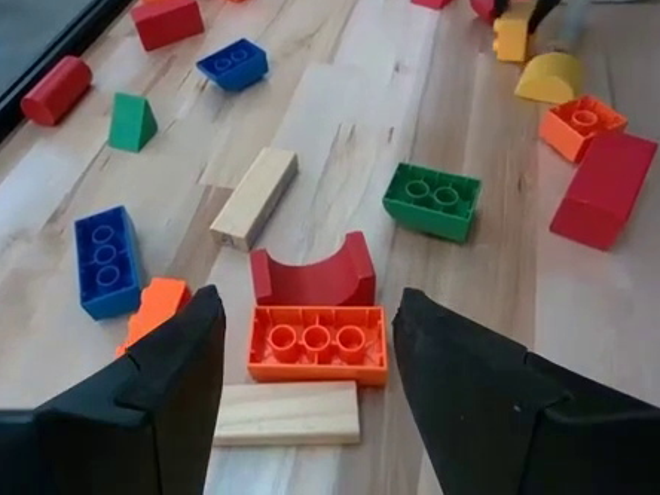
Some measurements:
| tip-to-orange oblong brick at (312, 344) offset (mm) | right by 13, down by 74 and forward by 103 |
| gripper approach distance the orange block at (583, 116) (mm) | 201 |
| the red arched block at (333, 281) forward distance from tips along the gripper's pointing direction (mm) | 134 |
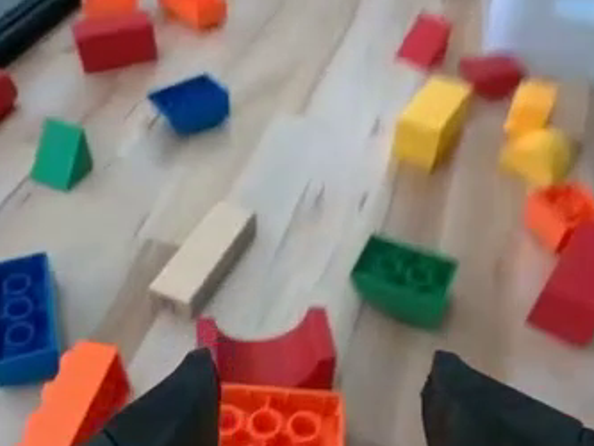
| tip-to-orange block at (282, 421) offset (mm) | left by 3, down by 83 and forward by 114 |
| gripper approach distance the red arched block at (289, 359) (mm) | 142 |
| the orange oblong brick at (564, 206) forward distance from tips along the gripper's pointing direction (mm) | 222 |
